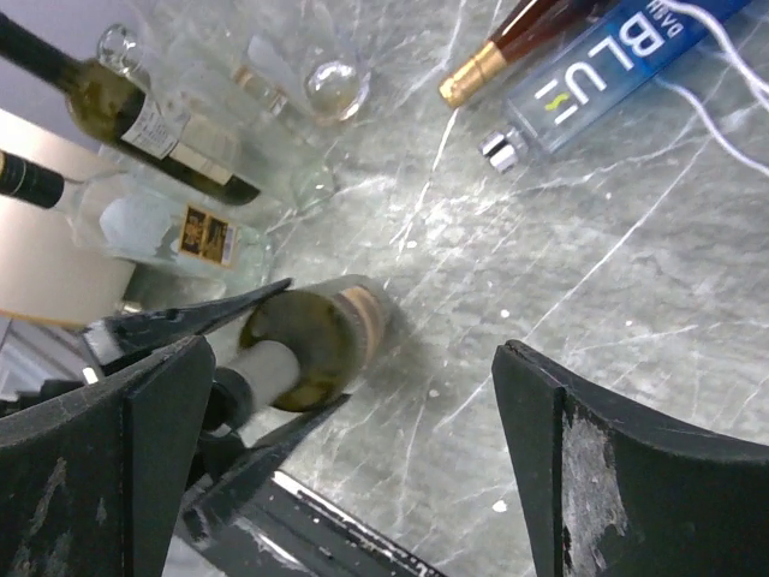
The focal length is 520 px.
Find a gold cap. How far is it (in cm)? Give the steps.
Location: (488, 63)
Opposite edges: (445, 99), (500, 51)
Size in pixels = sqrt((500 - 445)^2 + (99 - 51)^2) = 73 px
Real size ≈ 6.1 cm
Distance from the camera = focal length * real size / size in pixels = 520 * 6.1 / 73 = 43.5 cm
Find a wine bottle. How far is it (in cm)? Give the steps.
Location: (113, 111)
Opposite edges: (92, 136), (127, 79)
Size in pixels = sqrt((127 - 92)^2 + (136 - 79)^2) = 67 px
Real size ≈ 5.7 cm
Distance from the camera = focal length * real size / size in pixels = 520 * 5.7 / 67 = 44.2 cm
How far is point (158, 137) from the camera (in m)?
0.464
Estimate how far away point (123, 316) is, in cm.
26.1
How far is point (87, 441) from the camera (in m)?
0.086
